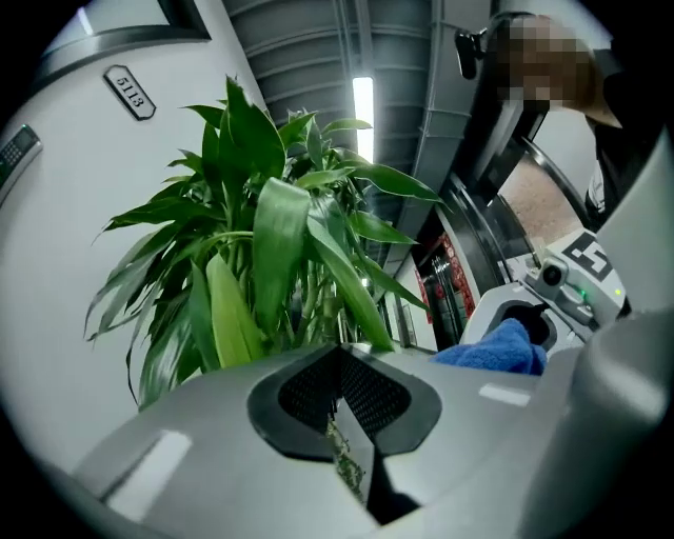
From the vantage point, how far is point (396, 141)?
177.8cm

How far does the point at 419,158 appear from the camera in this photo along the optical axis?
164.6cm

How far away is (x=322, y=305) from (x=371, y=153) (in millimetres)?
2069

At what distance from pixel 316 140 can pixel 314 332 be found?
1.275 ft

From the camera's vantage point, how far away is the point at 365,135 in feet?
4.78

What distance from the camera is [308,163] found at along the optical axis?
29.5 cm

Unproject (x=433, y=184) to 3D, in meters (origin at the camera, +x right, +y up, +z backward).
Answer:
(1.464, 1.235, -2.015)

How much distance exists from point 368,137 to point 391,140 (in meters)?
0.55

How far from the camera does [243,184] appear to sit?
0.24m

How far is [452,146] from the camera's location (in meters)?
1.44

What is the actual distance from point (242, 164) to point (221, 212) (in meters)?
0.10

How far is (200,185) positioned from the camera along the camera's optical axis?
0.27m

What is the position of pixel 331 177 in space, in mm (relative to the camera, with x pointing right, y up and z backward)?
(-5, 96, -157)

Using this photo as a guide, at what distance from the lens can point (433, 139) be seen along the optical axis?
139.3cm

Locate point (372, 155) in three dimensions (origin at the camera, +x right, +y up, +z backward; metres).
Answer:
(0.446, 1.372, -1.692)

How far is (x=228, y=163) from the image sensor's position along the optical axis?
19.4cm
